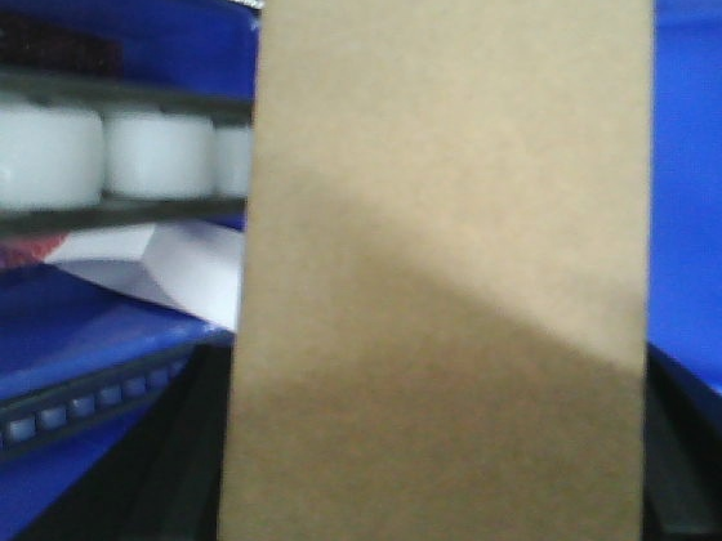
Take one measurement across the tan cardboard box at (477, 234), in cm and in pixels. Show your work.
True size ≈ 4.9 cm
Edges: (250, 229), (646, 239)
Size in the image = √((646 − 250)² + (239 − 229)²) = 396 px
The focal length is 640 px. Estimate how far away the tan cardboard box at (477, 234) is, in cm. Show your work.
Distance = focal length × true size / size in the image = 640 × 4.9 / 396 = 7.9 cm
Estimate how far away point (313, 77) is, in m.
0.082
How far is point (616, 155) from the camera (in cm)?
7.8
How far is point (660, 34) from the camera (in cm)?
23.3
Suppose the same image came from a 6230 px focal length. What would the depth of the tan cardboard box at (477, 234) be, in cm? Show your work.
Distance = focal length × true size / size in the image = 6230 × 4.9 / 396 = 77.1 cm
